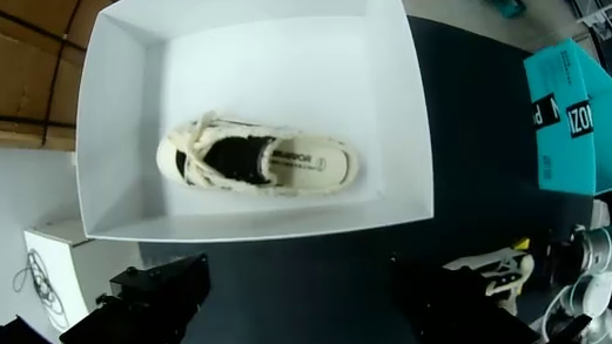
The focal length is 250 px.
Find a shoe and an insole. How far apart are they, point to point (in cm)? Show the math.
Shoe: pixel (213, 153), depth ≈ 28.4 cm
Insole: pixel (304, 164), depth ≈ 31.3 cm
Gap across the image ≈ 11.0 cm
Depth gap = 31.3 - 28.4 = 2.9 cm
Total distance = √(gap across the image² + depth gap²) = √(11.0² + 2.9²) = 11.4 cm
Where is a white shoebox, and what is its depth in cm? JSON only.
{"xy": [296, 42], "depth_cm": 33.5}
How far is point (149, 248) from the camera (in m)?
0.345
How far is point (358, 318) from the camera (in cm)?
34.2
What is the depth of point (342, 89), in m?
0.337
